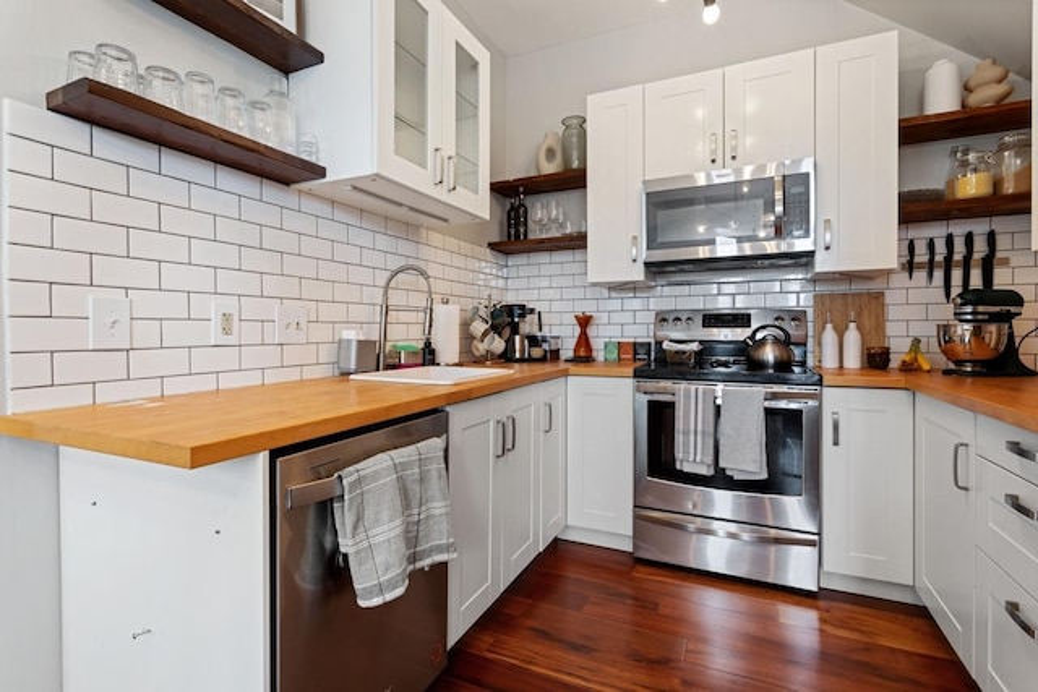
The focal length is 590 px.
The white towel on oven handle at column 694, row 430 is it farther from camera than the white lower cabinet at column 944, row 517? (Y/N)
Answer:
Y
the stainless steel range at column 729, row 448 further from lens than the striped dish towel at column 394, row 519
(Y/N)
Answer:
Y
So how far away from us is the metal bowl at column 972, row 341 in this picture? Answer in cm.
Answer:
~207.4 cm
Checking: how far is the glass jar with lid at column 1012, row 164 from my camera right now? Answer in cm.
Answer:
~226.3 cm
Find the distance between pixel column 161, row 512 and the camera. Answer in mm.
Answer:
~1232 mm
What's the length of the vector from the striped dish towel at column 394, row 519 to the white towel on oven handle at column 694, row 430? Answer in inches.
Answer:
~54.0 in
